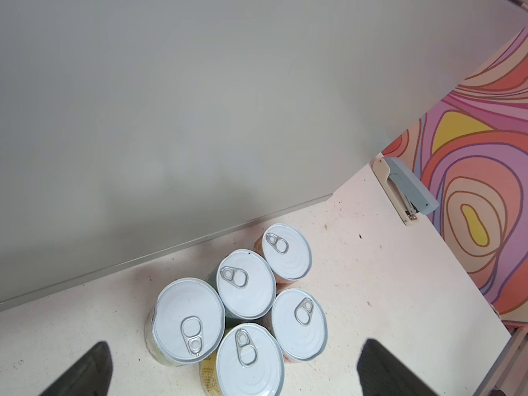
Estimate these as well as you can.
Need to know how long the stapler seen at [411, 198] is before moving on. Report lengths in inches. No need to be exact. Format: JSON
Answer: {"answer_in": 5}
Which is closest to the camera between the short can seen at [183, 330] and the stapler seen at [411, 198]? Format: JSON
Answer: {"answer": "short can"}
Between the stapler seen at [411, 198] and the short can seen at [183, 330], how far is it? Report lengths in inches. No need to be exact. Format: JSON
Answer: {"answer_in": 21}
